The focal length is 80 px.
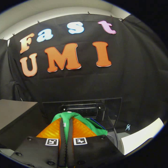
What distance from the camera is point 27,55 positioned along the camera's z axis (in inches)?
30.16

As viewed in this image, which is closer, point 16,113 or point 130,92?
point 16,113

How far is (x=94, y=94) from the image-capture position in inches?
34.25

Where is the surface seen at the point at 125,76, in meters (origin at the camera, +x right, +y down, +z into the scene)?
(0.506, -0.103, 0.822)

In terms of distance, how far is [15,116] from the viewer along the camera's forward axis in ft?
0.640

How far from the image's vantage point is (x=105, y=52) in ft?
2.528

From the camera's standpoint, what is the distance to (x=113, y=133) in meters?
0.332

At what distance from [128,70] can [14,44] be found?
5.792 feet

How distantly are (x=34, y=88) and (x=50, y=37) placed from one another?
0.830 metres

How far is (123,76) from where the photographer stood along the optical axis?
2.698ft

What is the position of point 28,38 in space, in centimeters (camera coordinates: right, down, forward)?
(-73.2, -80.8, 70.2)

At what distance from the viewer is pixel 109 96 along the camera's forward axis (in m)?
0.875

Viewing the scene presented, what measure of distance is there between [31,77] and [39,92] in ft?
0.888

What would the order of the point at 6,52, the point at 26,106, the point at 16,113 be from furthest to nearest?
1. the point at 6,52
2. the point at 26,106
3. the point at 16,113

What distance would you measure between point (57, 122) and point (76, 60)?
0.781 metres

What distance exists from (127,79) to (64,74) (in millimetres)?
755

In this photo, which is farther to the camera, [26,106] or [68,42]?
[68,42]

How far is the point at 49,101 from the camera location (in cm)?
92.1

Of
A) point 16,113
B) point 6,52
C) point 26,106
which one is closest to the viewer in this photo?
point 16,113

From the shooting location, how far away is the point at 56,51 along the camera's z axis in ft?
2.515

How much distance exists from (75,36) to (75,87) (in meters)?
0.702

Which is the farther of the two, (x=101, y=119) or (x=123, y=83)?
(x=123, y=83)

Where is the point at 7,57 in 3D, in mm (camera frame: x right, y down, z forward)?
(-1182, -548, 677)
